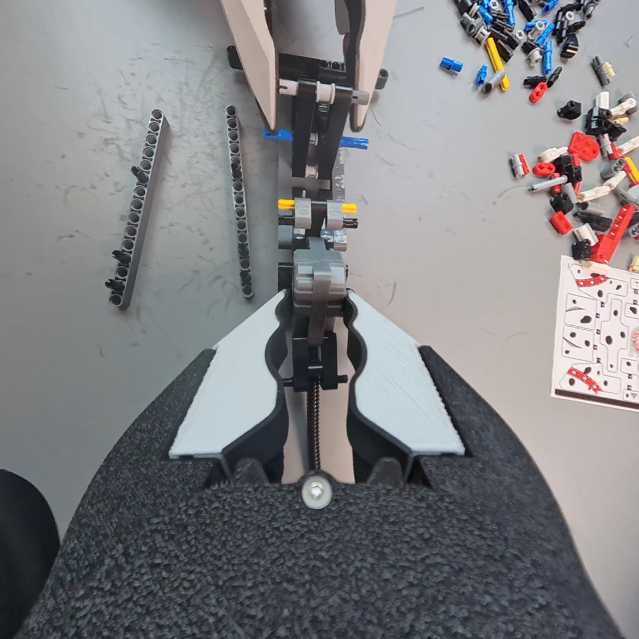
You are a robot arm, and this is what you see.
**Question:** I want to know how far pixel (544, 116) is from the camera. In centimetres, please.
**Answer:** 20.9cm

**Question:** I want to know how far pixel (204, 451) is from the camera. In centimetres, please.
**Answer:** 6.3cm

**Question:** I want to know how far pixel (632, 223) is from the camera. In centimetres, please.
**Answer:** 20.9cm

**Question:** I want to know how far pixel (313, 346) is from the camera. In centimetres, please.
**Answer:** 14.0cm

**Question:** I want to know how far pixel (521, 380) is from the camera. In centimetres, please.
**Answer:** 19.2cm

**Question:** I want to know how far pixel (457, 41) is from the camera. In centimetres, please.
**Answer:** 20.2cm

